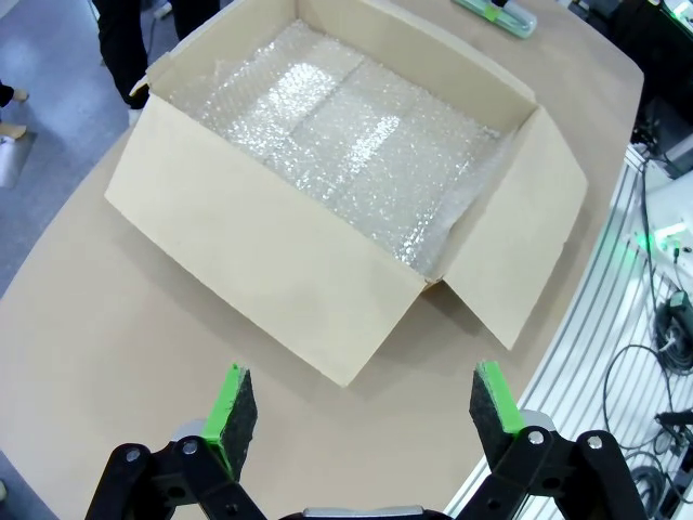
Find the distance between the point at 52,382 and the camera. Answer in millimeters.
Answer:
361 millimeters
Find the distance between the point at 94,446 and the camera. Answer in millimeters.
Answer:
351 millimeters
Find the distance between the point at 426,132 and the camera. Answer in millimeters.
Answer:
466 millimeters
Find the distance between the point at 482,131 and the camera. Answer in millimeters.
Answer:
471 millimeters
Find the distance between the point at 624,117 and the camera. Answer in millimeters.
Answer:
532 millimeters
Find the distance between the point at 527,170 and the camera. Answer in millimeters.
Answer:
363 millimeters
